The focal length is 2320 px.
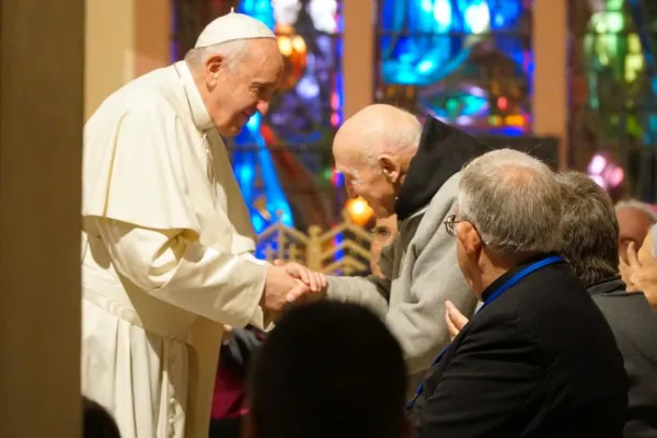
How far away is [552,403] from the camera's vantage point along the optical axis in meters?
5.43

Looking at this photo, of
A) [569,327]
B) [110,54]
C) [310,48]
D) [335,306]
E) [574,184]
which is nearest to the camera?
[335,306]

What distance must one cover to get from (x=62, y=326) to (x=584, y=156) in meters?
16.1

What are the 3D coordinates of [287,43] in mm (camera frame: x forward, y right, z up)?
(19750, -350, 1497)

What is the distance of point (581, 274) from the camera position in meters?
6.52

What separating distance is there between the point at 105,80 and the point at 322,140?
397 cm

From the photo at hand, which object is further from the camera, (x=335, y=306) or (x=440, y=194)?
(x=440, y=194)

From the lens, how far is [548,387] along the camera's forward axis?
5.44 meters

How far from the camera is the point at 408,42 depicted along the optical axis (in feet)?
66.1

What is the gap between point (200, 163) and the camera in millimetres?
7807

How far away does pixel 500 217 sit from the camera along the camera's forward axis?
577 cm

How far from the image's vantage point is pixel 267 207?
19.3 metres

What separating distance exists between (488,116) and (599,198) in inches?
520

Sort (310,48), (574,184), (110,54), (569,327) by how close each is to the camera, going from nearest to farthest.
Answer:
(569,327) → (574,184) → (110,54) → (310,48)

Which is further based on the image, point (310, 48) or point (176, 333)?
point (310, 48)

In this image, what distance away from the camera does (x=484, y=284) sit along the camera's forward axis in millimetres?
5905

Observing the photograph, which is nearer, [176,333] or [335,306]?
[335,306]

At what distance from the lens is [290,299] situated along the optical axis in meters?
7.45

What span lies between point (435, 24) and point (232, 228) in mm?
12349

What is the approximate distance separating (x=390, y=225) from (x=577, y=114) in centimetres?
996

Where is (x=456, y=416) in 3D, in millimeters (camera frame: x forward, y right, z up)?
(5511, 303, -470)

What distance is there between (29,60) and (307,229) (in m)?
15.5

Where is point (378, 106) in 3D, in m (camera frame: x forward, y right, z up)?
(7.67, 0.16, 0.37)
